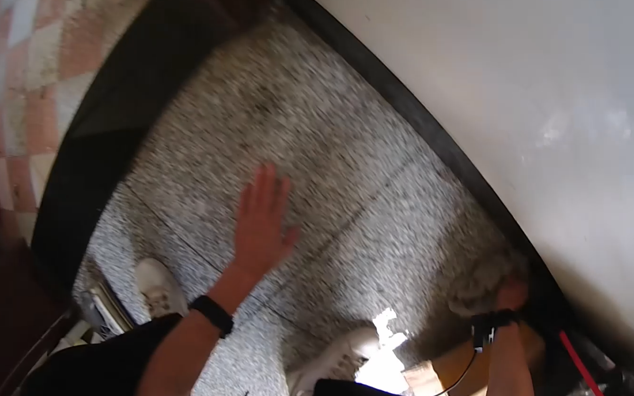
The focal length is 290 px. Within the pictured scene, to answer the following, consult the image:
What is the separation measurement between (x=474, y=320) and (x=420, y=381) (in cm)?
23.5

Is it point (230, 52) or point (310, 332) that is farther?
point (310, 332)

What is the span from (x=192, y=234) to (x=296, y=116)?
0.886ft

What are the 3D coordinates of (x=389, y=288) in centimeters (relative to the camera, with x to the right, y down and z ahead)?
(13.5, 17.4, 52.3)

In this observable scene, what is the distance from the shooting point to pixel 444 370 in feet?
1.581

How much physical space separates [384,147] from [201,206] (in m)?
0.316

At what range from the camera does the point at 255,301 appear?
0.520 m

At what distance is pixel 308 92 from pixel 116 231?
1.473 feet

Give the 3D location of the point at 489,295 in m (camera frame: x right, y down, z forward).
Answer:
(0.337, 0.206, 0.483)

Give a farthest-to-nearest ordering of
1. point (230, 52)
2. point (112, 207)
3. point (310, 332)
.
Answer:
1. point (310, 332)
2. point (112, 207)
3. point (230, 52)

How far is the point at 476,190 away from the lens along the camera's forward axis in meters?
0.473

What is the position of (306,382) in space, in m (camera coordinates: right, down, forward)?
(-0.027, 0.368, 0.494)

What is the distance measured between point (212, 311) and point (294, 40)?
1.311 feet

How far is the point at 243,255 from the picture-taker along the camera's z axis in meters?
0.389

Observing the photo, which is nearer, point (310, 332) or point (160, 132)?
point (160, 132)

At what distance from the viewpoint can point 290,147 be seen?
0.440 m

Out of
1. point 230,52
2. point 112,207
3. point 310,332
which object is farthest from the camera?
point 310,332

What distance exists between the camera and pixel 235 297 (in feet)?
1.157

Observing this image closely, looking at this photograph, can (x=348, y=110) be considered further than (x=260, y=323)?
No

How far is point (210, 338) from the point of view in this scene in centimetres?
31.3

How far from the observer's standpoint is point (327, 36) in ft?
1.292

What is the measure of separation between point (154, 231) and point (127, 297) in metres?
0.204

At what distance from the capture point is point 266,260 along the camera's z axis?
1.298ft
